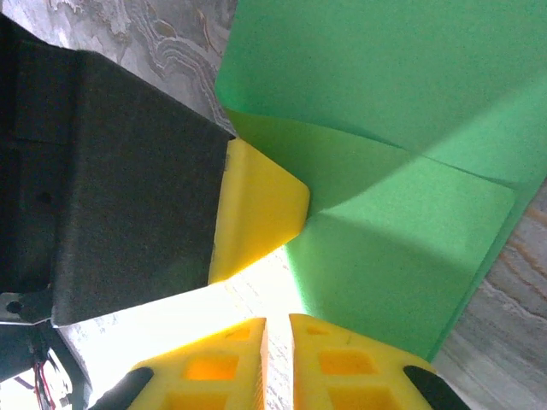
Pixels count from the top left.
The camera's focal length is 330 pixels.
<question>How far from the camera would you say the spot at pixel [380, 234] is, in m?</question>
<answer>0.094 meters from the camera.</answer>
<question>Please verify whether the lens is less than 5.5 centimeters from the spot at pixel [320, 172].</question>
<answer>No</answer>
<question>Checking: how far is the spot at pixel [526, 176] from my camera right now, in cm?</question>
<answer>7.1 centimeters, roughly.</answer>
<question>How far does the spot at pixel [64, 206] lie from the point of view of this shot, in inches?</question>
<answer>That's 2.7 inches.</answer>
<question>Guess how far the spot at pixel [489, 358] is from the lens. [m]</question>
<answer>It's roughly 0.081 meters from the lens.</answer>
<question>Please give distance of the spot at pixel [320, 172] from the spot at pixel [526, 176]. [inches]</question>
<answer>Best guess: 2.0 inches.</answer>
